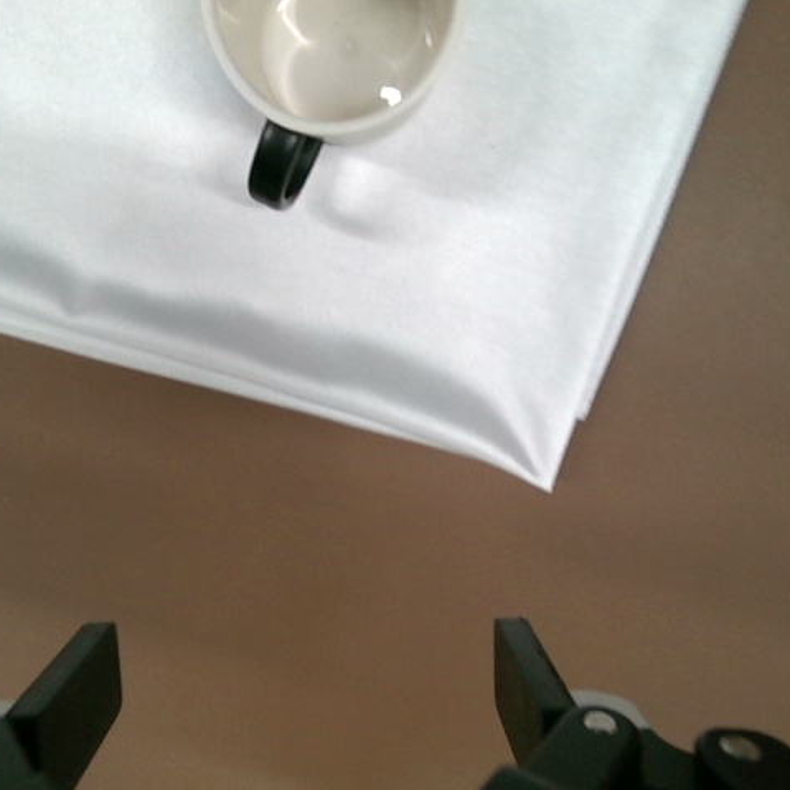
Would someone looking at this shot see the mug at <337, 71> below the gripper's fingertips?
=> no
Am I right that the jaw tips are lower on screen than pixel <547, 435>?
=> yes
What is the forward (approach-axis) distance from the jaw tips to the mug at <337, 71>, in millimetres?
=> roughly 164 millimetres
